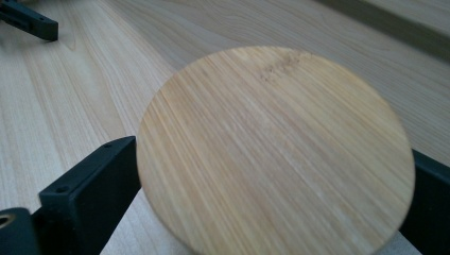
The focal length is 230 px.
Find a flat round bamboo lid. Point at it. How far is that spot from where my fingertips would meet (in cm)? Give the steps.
Where the fingertips would meet: at (242, 140), depth ~ 11.2 cm
Flat round bamboo lid: at (276, 154), depth ~ 6.7 cm
Forward = object depth - fingertip depth = 6.7 - 11.2 = -4.5 cm
Right of the fingertips ~ 0.6 cm
Down from the fingertips ~ 0.1 cm
Straight-line distance = sqrt(forward**2 + right**2 + down**2) = sqrt((-4.5)**2 + 0.6**2 + 0.1**2) = 4.5 cm
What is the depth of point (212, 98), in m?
0.08
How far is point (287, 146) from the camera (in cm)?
6.9
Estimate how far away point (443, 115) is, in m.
0.24
